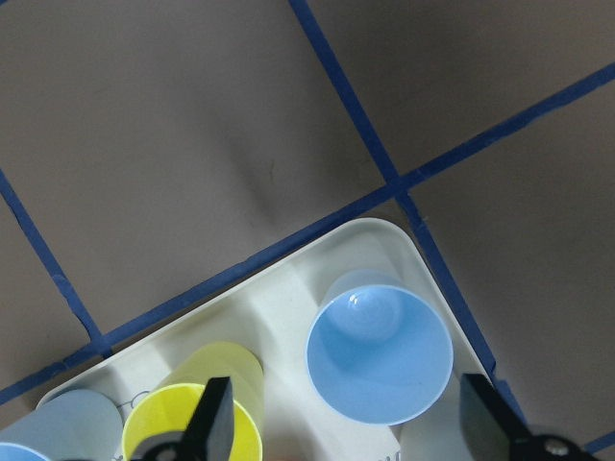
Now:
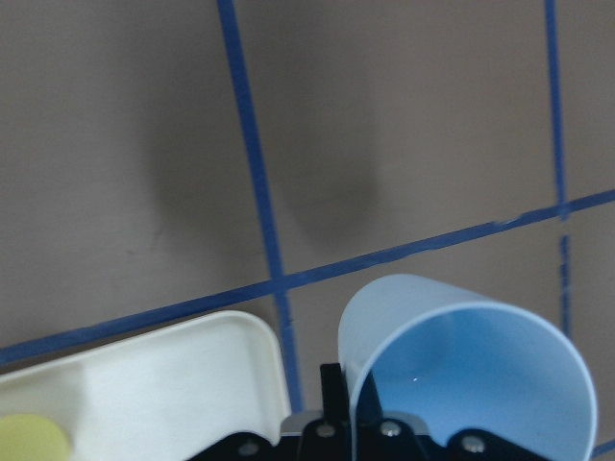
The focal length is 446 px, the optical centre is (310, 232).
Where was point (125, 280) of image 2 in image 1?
[259, 216]
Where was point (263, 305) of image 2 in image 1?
[388, 210]
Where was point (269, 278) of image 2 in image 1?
[385, 182]
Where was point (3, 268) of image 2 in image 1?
[167, 228]
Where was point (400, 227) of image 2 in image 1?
[512, 91]
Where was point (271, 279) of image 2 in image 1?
[388, 182]
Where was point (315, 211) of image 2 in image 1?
[413, 103]
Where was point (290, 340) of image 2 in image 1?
[425, 238]
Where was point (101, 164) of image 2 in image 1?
[212, 122]
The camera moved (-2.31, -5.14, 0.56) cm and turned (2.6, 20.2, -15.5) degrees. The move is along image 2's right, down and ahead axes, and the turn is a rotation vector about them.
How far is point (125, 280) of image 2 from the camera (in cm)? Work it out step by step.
In image 1: (259, 216)
Lens distortion: small
Corrected for the turn = (259, 216) rotated by (-2.6, -20.2, 15.5) degrees = (92, 198)
Shift in y = 198 - 280 = -82 px
Pixels from centre = 198 - 232 = -34 px
Depth = (focal length * move down - pixels from centre * move ahead) / shift = (446 * (-5.14) - (-34) * 0.56) / (-82) = (-2292.44 - (-19.04)) / (-82) = -2273.4 / (-82) = 27.7 cm
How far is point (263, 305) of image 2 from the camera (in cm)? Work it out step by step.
In image 1: (388, 210)
Lens distortion: small
Corrected for the turn = (388, 210) rotated by (-2.6, -20.2, 15.5) degrees = (231, 230)
Shift in y = 230 - 305 = -75 px
Pixels from centre = 230 - 232 = -2 px
Depth = (focal length * move down - pixels from centre * move ahead) / shift = (446 * (-5.14) - (-2) * 0.56) / (-75) = (-2292.44 - (-1.12)) / (-75) = -2291.32 / (-75) = 30.6 cm
